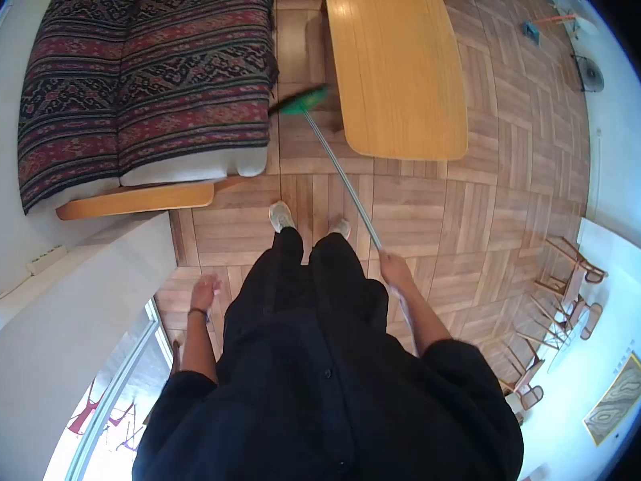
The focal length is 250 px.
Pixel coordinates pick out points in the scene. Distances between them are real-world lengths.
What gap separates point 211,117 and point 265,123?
0.192m

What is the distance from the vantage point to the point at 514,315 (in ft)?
6.669

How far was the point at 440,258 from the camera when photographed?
1573 millimetres

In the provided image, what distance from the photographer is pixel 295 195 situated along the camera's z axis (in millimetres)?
1279

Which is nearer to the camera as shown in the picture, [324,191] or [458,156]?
[458,156]

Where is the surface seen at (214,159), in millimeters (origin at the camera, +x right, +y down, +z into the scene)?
(-368, -291, 790)

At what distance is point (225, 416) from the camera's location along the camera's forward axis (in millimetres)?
267

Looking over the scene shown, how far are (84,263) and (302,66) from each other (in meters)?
1.358

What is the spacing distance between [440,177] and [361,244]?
668 millimetres

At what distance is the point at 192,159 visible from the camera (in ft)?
2.531

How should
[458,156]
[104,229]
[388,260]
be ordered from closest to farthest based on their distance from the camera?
[388,260]
[104,229]
[458,156]

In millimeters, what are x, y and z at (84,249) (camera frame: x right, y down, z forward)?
(-872, 30, 607)

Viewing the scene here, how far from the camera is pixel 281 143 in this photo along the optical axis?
1192 mm

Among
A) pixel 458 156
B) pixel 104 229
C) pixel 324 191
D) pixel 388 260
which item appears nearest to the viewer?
pixel 388 260

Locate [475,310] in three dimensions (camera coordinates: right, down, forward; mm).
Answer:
(1411, 611, 1854)

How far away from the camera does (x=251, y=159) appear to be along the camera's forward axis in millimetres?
823

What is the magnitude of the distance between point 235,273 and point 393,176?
106.1 centimetres

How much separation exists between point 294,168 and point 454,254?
4.039 feet

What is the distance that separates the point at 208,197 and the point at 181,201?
8.9 cm

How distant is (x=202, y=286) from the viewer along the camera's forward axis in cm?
55.6

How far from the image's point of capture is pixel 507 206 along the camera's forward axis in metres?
1.525

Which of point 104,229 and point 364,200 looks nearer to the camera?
point 104,229
